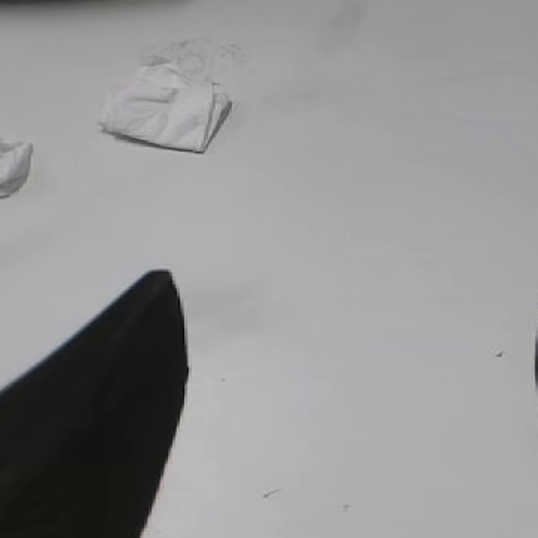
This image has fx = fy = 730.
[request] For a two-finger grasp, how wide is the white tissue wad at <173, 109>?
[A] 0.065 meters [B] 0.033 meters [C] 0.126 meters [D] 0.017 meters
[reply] [A] 0.065 meters
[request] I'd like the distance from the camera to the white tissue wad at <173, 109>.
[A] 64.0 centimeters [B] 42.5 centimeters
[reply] [B] 42.5 centimeters
